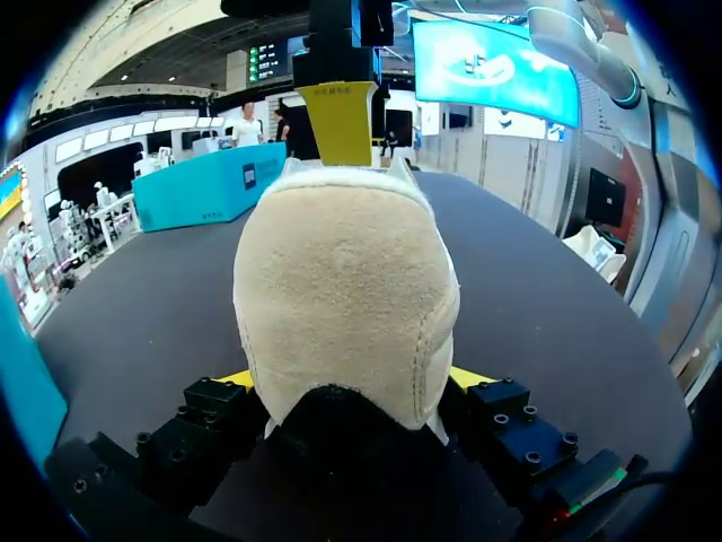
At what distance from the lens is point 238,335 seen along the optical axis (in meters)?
0.17

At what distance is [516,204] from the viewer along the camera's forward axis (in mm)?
3251

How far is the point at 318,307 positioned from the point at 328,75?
0.08 meters

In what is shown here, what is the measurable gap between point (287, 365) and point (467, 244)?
0.30m

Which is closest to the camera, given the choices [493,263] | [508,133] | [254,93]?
[493,263]

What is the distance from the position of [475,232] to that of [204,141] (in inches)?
301.02

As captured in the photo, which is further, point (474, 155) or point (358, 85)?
point (474, 155)

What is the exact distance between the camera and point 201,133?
5.02 m

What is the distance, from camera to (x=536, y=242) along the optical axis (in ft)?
1.06

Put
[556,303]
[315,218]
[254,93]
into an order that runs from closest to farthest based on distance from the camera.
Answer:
1. [315,218]
2. [556,303]
3. [254,93]

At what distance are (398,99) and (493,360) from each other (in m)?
7.13

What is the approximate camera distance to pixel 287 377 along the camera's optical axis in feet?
0.21

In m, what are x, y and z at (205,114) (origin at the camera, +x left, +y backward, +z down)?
(4.820, -5.066, -5.115)

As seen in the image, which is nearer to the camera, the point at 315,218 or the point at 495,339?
the point at 315,218

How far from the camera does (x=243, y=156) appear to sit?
0.41 meters

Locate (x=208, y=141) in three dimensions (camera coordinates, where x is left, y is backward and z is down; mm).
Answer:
(4381, -5114, -3929)

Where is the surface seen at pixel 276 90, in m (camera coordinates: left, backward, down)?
(2.420, -5.191, -5.509)

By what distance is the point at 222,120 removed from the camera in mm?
5364

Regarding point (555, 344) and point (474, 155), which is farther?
point (474, 155)

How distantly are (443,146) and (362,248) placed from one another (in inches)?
258.37

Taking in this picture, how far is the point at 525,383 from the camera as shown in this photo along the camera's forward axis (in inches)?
4.81

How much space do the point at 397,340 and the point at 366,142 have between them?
0.08m

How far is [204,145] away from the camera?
508.6 centimetres
